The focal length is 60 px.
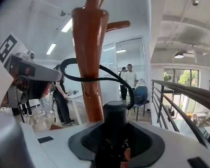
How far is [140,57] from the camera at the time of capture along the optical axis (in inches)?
73.55

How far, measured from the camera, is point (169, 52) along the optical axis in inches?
116.31

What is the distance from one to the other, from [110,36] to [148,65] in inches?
70.62

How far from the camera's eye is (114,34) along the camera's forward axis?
2115 mm

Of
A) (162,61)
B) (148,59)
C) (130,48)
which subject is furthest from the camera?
(162,61)

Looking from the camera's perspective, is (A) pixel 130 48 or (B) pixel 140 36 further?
(A) pixel 130 48

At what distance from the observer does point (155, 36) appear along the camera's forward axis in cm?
114.5

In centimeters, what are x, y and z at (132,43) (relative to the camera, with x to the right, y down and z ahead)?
(90.1, -146.8, 191.9)

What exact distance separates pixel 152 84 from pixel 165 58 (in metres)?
3.416

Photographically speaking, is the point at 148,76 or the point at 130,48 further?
the point at 130,48

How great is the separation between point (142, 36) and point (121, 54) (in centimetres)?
99.5

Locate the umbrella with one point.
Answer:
(115, 121)

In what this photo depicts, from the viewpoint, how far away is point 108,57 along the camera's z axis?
2.317 metres

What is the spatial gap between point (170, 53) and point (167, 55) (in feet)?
1.056

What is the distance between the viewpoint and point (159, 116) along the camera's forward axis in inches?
36.42

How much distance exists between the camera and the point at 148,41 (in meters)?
1.505

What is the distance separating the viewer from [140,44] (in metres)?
1.807

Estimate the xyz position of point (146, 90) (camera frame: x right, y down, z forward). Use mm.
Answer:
(1102, 164, 1434)
